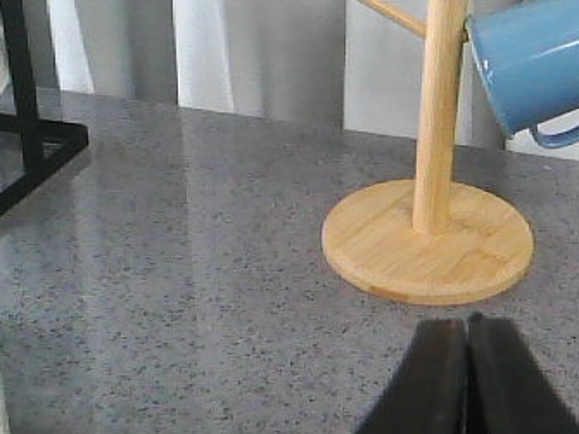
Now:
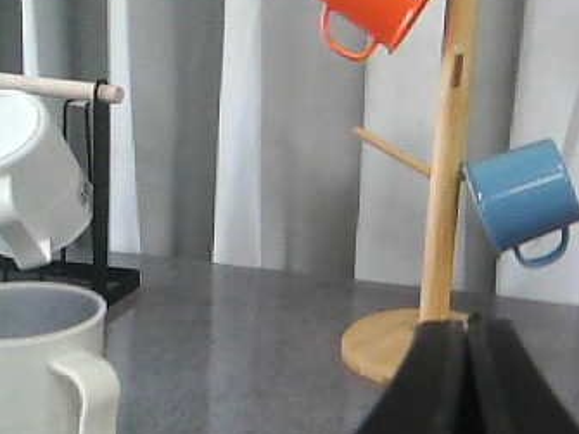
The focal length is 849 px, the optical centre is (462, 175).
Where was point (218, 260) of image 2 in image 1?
[184, 102]
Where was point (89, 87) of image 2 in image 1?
out of view
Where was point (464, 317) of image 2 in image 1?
[468, 188]
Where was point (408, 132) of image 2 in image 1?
out of view
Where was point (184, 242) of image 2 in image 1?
[144, 79]
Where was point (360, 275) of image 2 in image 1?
[350, 125]
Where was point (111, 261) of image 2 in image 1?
[54, 111]
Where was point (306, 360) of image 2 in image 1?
[280, 255]
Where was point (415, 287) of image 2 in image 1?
[413, 140]
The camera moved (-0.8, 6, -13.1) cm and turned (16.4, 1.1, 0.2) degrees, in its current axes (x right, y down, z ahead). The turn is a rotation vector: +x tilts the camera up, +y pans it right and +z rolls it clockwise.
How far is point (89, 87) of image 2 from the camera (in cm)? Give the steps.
Same point in image 1: out of view, so can't triangulate
Depth by eye ≈ 62.7 cm
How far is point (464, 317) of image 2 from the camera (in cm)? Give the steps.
Same point in image 1: (468, 188)
Lens distortion: small
Without the rotation = (468, 188) rotated by (-16.4, -1.1, -0.2) degrees = (452, 439)
Parallax in y = 439 − 317 = 122 px
Pixels from centre = 439 − 175 = 264 px
Depth = (focal length × move down − pixels from centre × move ahead) ÷ parallax = (849 × 6 − 264 × (-13.1)) ÷ 122 = (5094 − (-3458.4)) ÷ 122 = 8552.4 ÷ 122 = 70.1 cm
